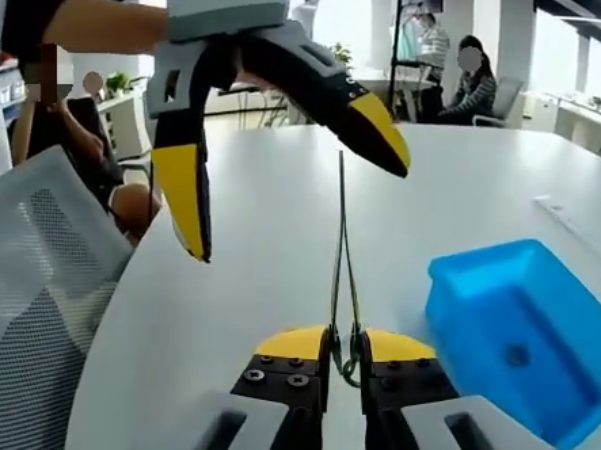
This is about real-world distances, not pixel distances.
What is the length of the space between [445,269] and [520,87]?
2241 millimetres

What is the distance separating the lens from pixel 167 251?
30.4 centimetres

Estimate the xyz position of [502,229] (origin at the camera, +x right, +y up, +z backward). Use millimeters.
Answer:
(247, -11, -291)

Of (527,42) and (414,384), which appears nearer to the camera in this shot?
(414,384)

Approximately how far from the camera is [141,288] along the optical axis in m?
0.26

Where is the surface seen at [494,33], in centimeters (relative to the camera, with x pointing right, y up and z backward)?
(256.7, 263.1, -258.9)

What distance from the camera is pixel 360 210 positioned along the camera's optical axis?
354 mm

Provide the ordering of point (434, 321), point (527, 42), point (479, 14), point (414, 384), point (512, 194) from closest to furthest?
point (414, 384) → point (434, 321) → point (512, 194) → point (527, 42) → point (479, 14)

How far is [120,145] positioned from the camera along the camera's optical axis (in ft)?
9.63

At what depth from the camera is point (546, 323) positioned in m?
0.17

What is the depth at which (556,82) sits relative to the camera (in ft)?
9.64

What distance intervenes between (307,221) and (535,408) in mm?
301

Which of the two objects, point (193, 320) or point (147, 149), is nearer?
point (193, 320)

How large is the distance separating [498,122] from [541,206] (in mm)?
1819

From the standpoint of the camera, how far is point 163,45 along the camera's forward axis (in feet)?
0.43

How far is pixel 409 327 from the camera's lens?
0.20 metres

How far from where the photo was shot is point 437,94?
209.1cm

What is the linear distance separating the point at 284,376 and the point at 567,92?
234.35 inches

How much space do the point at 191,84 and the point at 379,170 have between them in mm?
376

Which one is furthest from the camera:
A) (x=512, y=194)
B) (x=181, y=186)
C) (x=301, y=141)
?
(x=301, y=141)

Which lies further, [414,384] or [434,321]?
[434,321]

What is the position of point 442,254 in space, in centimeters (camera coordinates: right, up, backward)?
(14.6, -3.3, -27.1)

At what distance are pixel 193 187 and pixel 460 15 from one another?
5.00 meters
